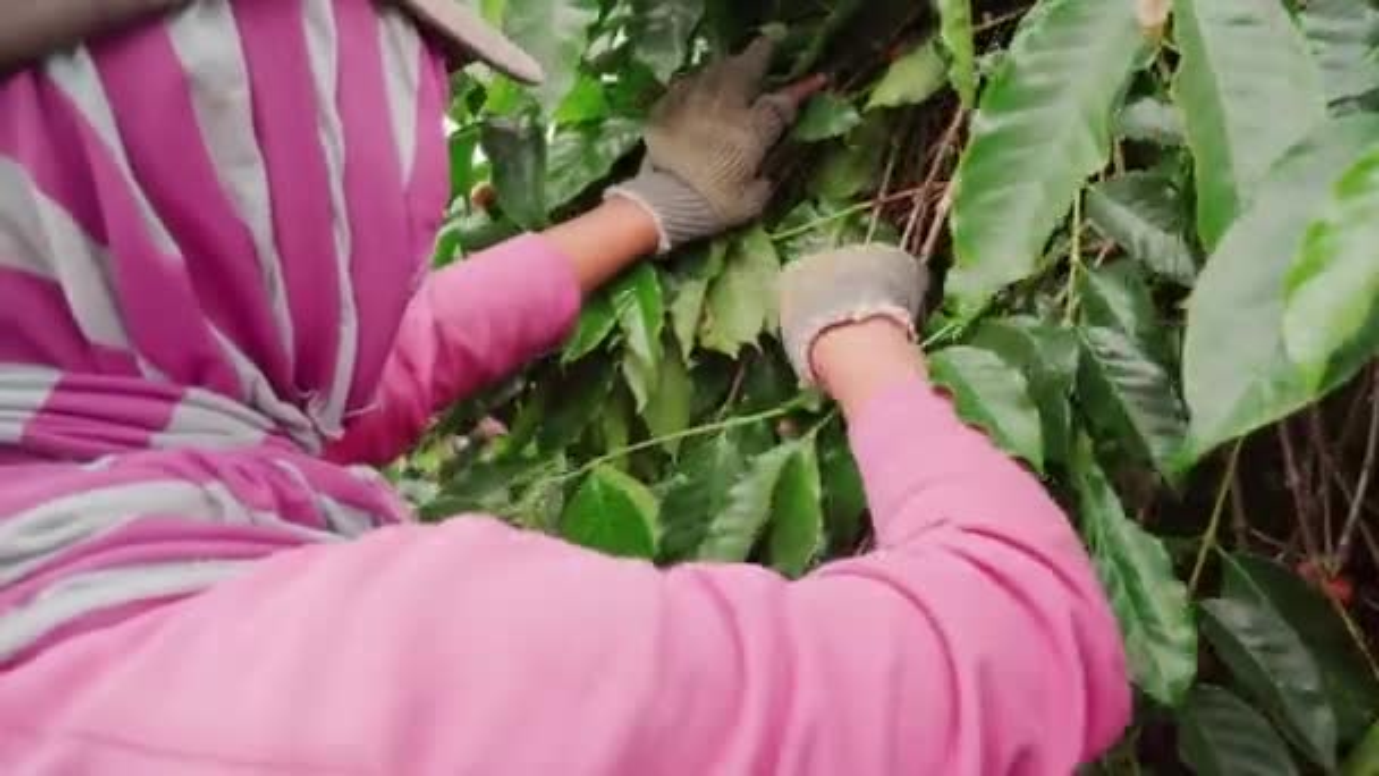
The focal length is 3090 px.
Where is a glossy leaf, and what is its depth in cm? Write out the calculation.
Position in the image: (1137, 586)
Opposite edges: (1078, 445), (1182, 697)
Apparent span = √((1182 - 1078)² + (697 - 445)²) = 273 px
Actual span ≈ 16.7 cm
Depth = focal length × actual span / apparent span = 3090 × 16.7 / 273 = 189.0 cm
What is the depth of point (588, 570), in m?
1.560
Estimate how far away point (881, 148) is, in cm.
215.9
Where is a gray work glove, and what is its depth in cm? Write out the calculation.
Position in the image: (711, 148)
Opposite edges: (661, 250), (770, 41)
Apparent span = √((770 - 661)² + (250 - 41)²) = 236 px
Actual span ≈ 16.7 cm
Depth = focal length × actual span / apparent span = 3090 × 16.7 / 236 = 218.7 cm
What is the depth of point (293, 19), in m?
1.623
